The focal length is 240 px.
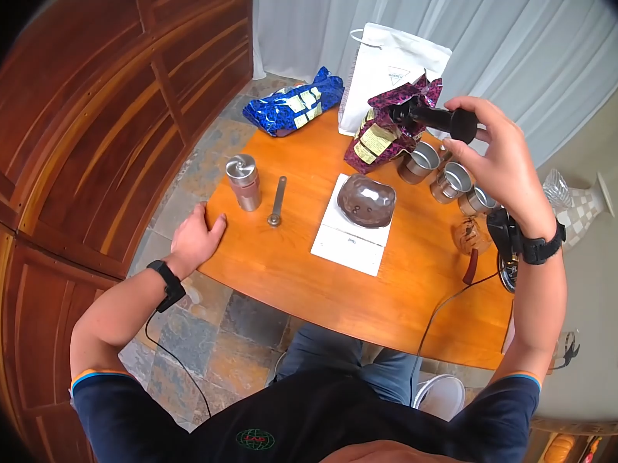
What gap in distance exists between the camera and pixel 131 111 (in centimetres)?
75.3

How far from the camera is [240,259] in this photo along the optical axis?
1.416 feet

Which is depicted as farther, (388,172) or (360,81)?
(388,172)

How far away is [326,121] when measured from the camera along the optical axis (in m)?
0.565

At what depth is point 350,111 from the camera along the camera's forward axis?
1.614 ft

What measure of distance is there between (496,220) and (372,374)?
1.712 feet

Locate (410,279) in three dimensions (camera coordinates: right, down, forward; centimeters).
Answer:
(20.3, 9.7, 44.0)

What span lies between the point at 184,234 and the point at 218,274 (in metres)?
0.098

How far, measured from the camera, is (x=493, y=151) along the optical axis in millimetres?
167

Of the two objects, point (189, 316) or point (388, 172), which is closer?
point (388, 172)

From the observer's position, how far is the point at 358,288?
429 millimetres

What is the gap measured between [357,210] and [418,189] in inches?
7.85

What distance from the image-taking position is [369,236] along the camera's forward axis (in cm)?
44.6

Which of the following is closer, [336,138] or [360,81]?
[360,81]

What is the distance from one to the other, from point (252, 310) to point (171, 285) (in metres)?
0.799

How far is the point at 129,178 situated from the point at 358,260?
1160 mm

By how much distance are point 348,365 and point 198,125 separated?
5.082 ft

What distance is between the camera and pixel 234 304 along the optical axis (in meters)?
1.095

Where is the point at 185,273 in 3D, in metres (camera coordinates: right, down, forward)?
(-0.214, 0.071, 0.366)

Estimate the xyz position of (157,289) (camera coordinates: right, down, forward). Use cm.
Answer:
(-23.8, 8.9, 30.9)

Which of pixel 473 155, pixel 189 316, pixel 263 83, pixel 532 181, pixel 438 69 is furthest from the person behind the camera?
pixel 263 83

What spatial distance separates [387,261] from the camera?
45.5cm

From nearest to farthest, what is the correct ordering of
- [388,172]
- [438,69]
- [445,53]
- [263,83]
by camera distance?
[445,53] < [438,69] < [388,172] < [263,83]
